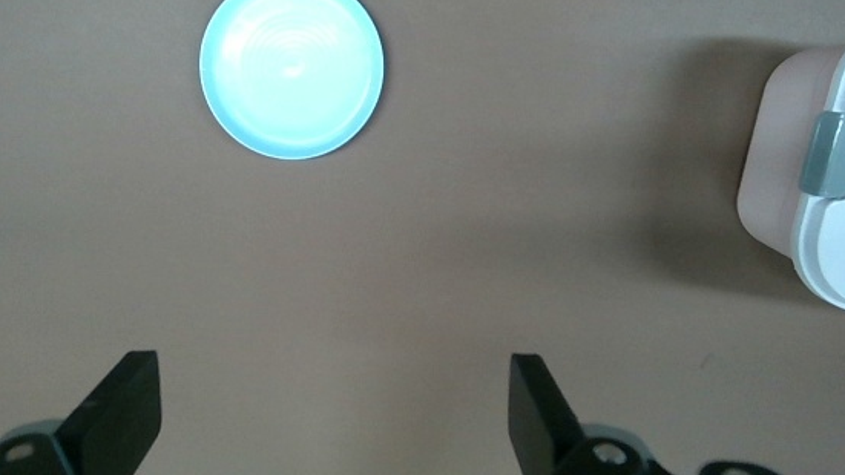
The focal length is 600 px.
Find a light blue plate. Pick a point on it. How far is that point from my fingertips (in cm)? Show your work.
Where the fingertips would meet: at (334, 387), depth ≈ 16.4 cm
Light blue plate: at (290, 52), depth ≈ 59.7 cm
Forward = object depth - fingertip depth = 59.7 - 16.4 = 43.3 cm
Right of the fingertips ≈ -7.1 cm
Down from the fingertips ≈ -17.3 cm
Straight-line distance = √(forward² + right² + down²) = √(43.3² + (-7.1)² + (-17.3)²) = 47.2 cm
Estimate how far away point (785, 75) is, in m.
0.543
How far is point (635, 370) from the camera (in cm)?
63.9
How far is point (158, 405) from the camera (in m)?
0.156
